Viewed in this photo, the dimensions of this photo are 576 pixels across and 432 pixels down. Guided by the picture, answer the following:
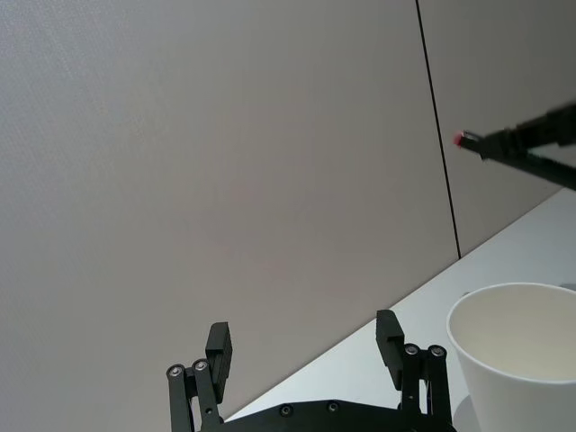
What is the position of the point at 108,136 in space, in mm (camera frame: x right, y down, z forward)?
(-142, -58, 276)

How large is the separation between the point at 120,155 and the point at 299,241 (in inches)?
7.34

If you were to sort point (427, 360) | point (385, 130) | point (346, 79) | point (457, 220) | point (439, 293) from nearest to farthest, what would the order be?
point (427, 360), point (346, 79), point (385, 130), point (439, 293), point (457, 220)

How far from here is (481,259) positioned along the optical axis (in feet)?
1.576

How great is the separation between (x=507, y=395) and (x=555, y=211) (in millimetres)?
479

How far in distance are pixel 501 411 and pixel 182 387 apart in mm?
167

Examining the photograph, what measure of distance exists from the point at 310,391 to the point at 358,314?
10.7 centimetres

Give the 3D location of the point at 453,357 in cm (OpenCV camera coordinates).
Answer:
(16.1, 14.5, 34.6)

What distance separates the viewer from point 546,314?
0.772 ft

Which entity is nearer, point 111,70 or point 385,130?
point 111,70

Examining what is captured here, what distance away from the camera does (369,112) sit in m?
0.392

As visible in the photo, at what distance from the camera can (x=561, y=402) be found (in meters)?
0.174

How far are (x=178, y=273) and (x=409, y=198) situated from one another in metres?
0.285

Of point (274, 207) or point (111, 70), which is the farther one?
point (274, 207)

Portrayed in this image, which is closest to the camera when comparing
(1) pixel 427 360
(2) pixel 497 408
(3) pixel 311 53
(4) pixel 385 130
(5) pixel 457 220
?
(1) pixel 427 360

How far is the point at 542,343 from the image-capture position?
24.0 cm

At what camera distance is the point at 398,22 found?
39.4cm

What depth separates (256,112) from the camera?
330mm

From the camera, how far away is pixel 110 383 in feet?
0.976

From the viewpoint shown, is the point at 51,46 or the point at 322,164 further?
the point at 322,164

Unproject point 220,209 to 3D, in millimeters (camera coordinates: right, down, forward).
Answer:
(-64, -1, 325)

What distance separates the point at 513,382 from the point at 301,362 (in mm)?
247

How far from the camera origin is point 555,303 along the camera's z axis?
0.758 ft
